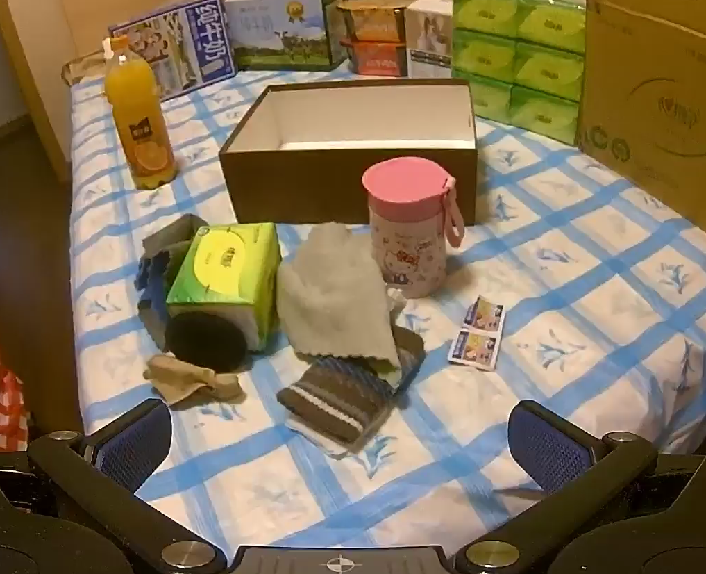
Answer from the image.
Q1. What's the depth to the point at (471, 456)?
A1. 441 millimetres

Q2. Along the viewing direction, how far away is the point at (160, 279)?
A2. 580 millimetres

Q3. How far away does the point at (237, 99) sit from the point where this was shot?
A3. 1118 millimetres

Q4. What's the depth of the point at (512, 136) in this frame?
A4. 862 millimetres

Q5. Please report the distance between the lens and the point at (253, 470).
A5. 456 millimetres

